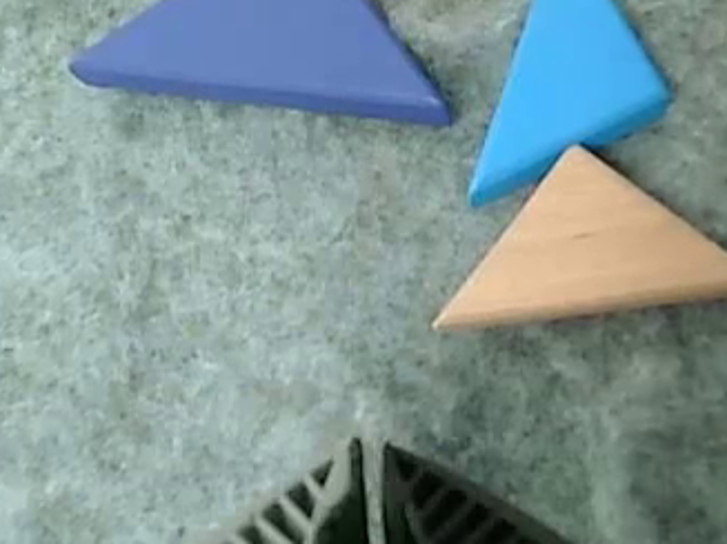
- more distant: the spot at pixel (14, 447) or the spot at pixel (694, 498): the spot at pixel (14, 447)
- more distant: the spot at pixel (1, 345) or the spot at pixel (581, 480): the spot at pixel (1, 345)
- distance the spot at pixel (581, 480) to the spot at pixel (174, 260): 0.073 metres
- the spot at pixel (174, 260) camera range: 0.166 metres
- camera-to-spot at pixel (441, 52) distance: 0.161 metres
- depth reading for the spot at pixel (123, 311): 0.166 metres
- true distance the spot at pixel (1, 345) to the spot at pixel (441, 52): 0.085 metres
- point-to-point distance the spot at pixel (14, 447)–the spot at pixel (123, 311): 0.027 metres
